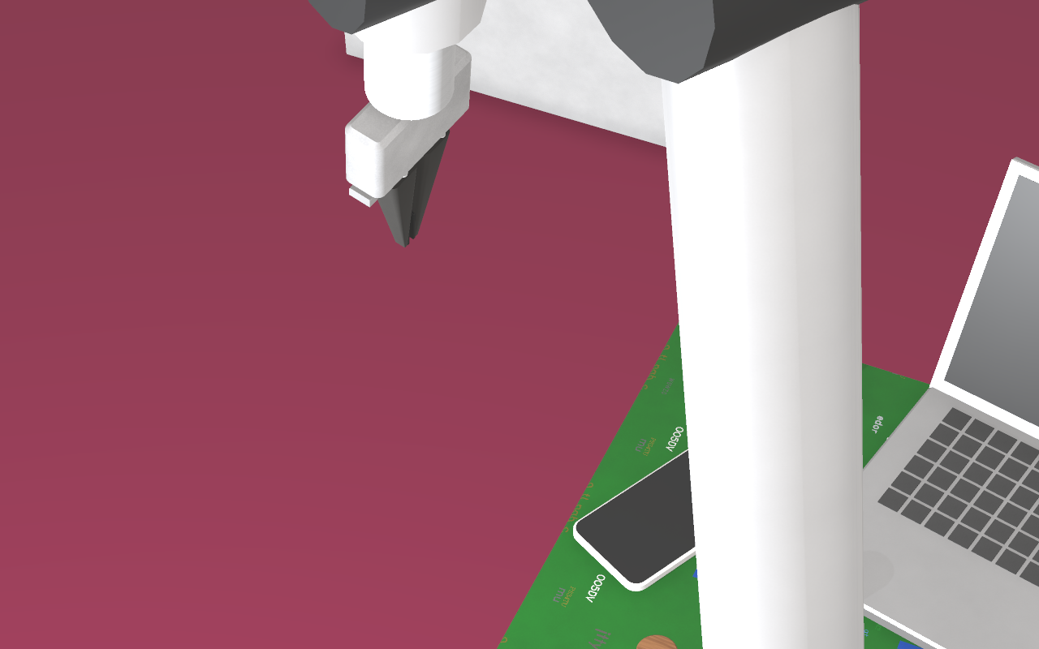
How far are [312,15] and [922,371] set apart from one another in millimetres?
1000

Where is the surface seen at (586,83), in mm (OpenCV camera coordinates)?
(85, -306, 2799)

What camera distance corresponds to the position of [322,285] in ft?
8.73

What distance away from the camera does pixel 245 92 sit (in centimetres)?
290.5

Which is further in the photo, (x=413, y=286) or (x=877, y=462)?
(x=413, y=286)

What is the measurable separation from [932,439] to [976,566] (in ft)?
0.39

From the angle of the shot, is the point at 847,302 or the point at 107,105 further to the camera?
the point at 107,105

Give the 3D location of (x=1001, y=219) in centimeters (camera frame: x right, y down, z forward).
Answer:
(34.9, -7.6, 160.4)

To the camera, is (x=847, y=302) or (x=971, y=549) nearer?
(x=847, y=302)

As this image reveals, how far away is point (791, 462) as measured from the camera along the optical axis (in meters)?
0.93

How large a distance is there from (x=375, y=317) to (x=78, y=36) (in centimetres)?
67.8

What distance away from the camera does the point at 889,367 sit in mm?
2557

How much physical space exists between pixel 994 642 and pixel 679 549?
0.746 feet

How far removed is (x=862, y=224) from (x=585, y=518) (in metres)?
1.22

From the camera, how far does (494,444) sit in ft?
8.15

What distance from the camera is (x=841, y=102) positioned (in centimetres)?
82.9

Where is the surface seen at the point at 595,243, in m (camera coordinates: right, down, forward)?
(0.093, -0.099, 2.703)

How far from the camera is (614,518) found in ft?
5.23

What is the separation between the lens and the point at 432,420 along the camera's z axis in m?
2.51

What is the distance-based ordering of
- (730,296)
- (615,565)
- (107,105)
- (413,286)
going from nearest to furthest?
1. (730,296)
2. (615,565)
3. (413,286)
4. (107,105)

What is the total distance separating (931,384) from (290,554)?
0.93 m

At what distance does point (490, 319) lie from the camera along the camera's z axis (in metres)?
2.62

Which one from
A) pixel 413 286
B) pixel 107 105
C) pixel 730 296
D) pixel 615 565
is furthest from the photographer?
pixel 107 105
